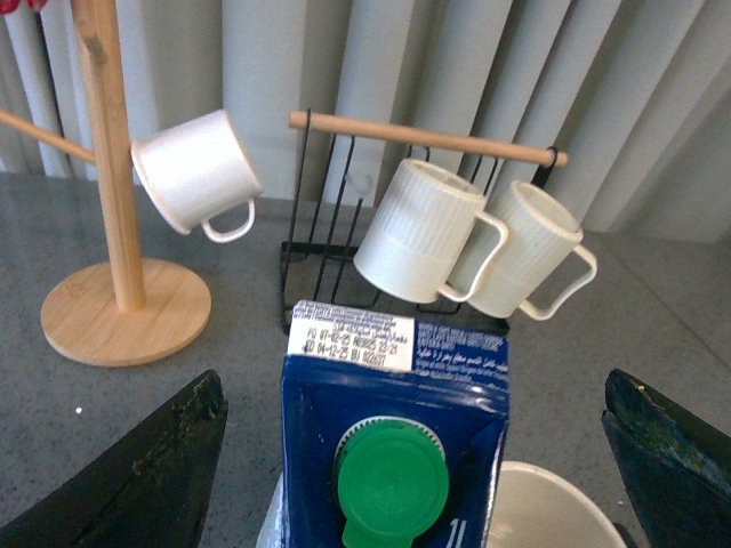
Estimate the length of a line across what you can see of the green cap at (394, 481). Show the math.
Real span: about 3.1 cm
Edge pixels: (331, 481), (449, 481)
Span in pixels = 449 - 331 = 118 px
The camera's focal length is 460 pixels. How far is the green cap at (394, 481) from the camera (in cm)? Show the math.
Distance from the camera = focal length * real span / span in pixels = 460 * 3.1 / 118 = 12.1 cm
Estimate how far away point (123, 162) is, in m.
0.302
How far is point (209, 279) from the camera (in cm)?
44.3
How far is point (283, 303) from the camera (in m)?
0.424
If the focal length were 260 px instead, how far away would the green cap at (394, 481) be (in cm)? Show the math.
Distance from the camera = focal length * real span / span in pixels = 260 * 3.1 / 118 = 6.8 cm
